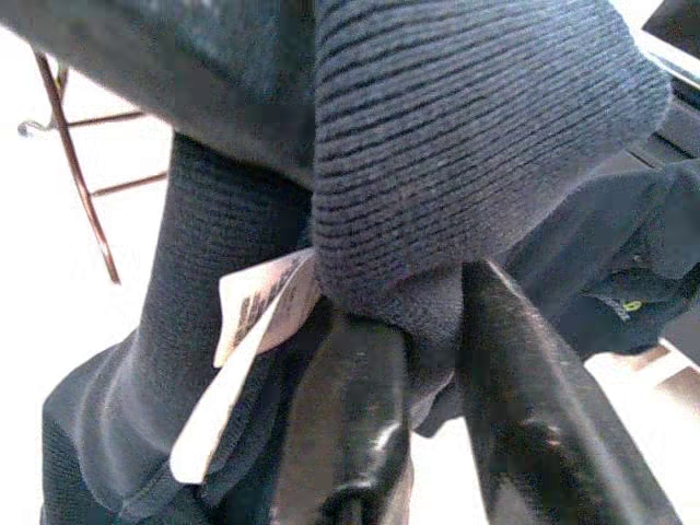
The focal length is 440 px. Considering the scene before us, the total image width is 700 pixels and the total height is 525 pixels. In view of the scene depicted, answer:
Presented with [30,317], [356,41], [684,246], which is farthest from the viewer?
[30,317]

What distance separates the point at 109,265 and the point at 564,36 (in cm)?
99.1

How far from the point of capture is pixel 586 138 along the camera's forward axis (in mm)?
63

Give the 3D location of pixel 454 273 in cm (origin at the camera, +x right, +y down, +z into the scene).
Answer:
(1.6, 0.2, 7.0)

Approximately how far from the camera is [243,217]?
0.072 metres

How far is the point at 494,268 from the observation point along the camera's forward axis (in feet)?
0.260

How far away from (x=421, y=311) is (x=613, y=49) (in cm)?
4.8

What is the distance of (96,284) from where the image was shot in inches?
35.16

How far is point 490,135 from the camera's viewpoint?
58mm

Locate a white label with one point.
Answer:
(246, 327)

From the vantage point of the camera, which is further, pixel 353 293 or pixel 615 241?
pixel 615 241

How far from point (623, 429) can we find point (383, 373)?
0.031 meters

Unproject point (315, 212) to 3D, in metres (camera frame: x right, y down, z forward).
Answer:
(-0.005, -0.007, 0.063)

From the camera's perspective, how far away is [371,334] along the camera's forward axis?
0.066 metres

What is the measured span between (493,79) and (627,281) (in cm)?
64.6

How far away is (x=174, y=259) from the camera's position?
0.078 metres

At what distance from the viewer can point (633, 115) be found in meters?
0.064

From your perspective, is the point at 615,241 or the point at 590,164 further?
the point at 615,241
